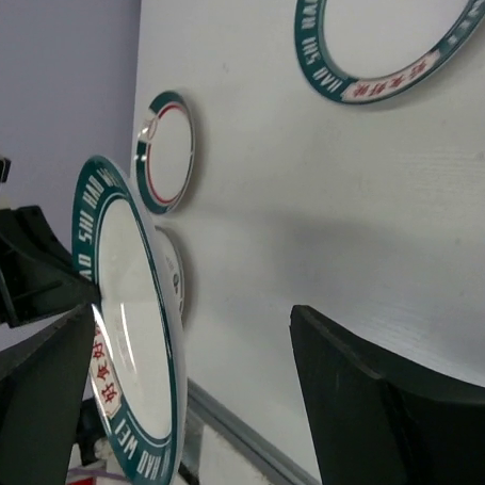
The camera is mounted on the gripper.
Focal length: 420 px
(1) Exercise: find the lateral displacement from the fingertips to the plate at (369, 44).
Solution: right: 16.2 cm
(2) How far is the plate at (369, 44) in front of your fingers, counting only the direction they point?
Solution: roughly 30.6 cm
